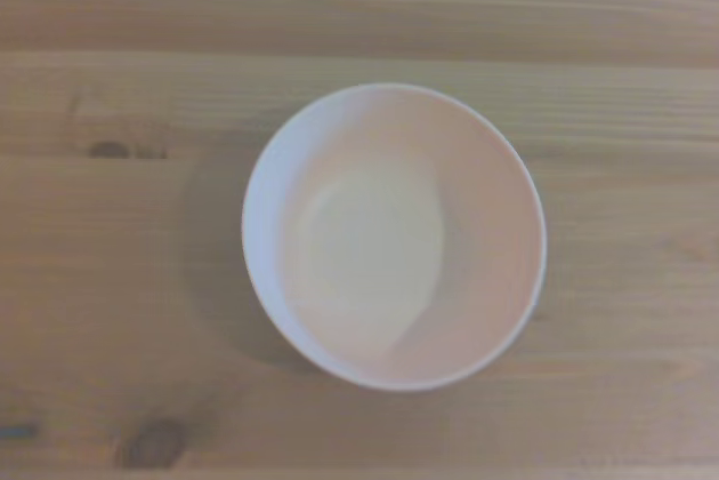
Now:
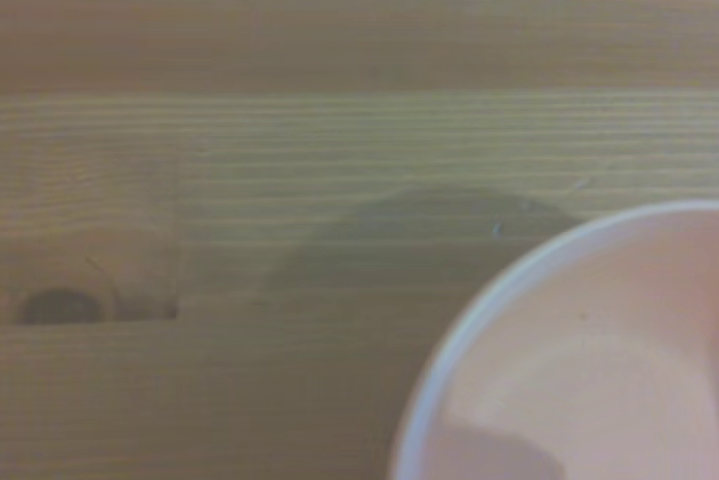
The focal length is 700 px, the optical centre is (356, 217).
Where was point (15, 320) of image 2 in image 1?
[86, 154]
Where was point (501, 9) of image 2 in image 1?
[348, 16]
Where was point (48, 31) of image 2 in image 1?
[111, 19]
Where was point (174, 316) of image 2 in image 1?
[165, 157]
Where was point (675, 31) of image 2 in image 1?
[442, 30]
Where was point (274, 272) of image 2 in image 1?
[218, 139]
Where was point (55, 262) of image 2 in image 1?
[107, 128]
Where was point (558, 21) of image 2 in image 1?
[378, 23]
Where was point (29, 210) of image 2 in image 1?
[96, 103]
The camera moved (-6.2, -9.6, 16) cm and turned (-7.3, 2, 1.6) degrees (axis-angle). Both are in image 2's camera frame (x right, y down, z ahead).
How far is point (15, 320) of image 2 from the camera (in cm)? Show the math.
Same point in image 1: (86, 154)
Lens distortion: small
Corrected for the turn = (86, 154) rotated by (7.3, -2, -1.6) degrees = (49, 69)
Parallax in y = 69 - 320 = -251 px
Pixels from centre = 69 - 217 = -148 px
Depth = (focal length · move down - pixels from centre · move ahead) / parallax = (700 · (-9.6) - (-148) · 16) / (-251) = (-6720 - (-2368)) / (-251) = -4352 / (-251) = 17.3 cm
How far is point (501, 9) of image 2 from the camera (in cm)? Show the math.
Same point in image 1: (348, 16)
Lens distortion: small
Corrected for the turn = (348, 16) rotated by (7.3, -2, -1.6) degrees = (315, -84)
Parallax in x = 315 - 501 = -186 px
Pixels from centre = 315 - 356 = -41 px
Depth = (focal length · move right - pixels from centre · move ahead) / parallax = (700 · (-6.2) - (-41) · 16) / (-186) = (-4340 - (-656)) / (-186) = -3684 / (-186) = 19.8 cm
